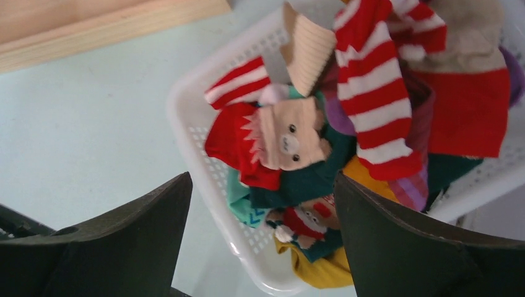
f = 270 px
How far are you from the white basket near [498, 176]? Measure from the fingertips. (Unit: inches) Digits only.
8.9
